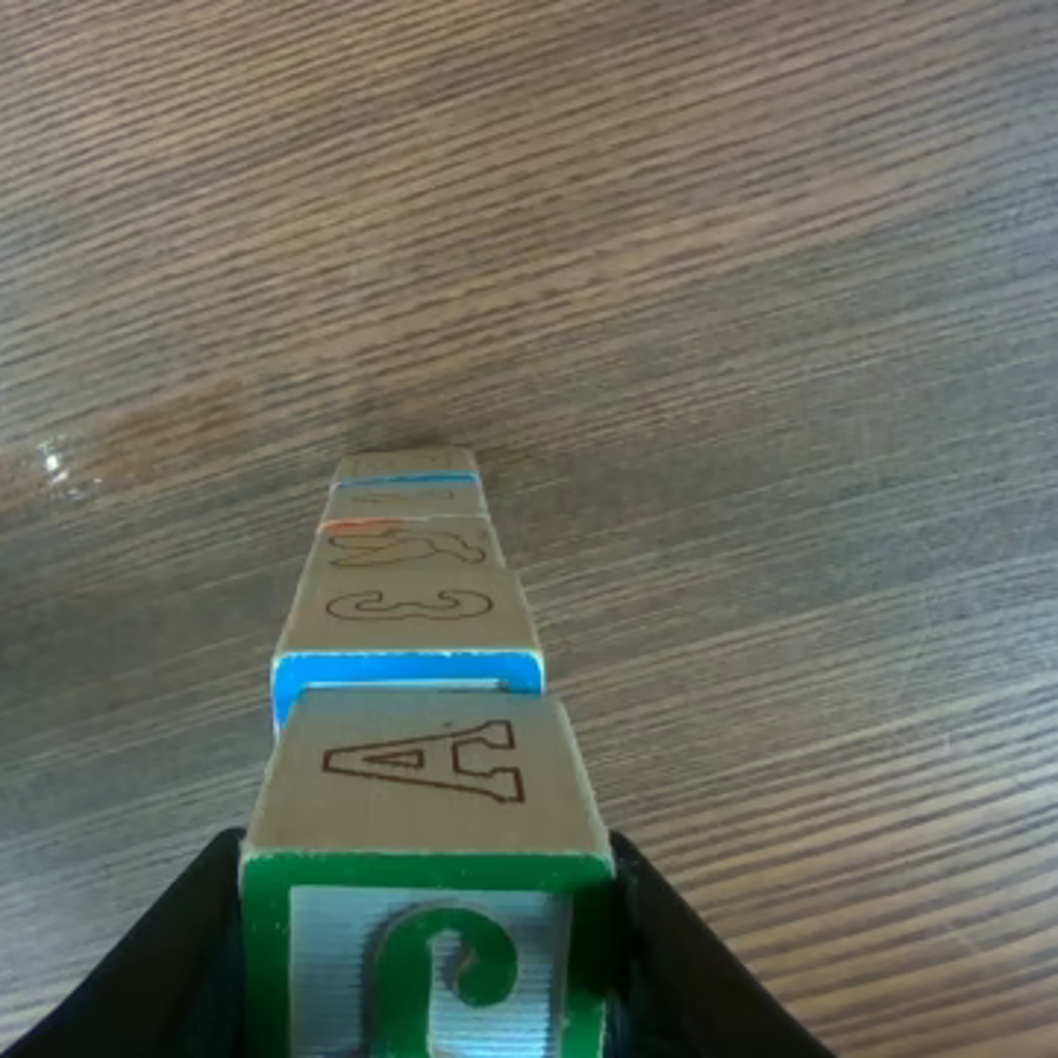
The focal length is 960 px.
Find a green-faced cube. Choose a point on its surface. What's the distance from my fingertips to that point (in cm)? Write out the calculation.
Where the fingertips would meet: at (423, 877), depth ≈ 9.5 cm
Green-faced cube: at (424, 856), depth ≈ 7.5 cm
Ahead = object depth - fingertip depth = 7.5 - 9.5 = -2.0 cm
Right of the fingertips ≈ 0.0 cm
Down from the fingertips ≈ -0.9 cm
Distance = √(ahead² + right² + down²) = √((-2.0)² + 0.0² + (-0.9)²) = 2.2 cm
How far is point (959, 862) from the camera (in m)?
0.247
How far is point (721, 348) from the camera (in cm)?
21.4
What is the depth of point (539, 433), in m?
0.218
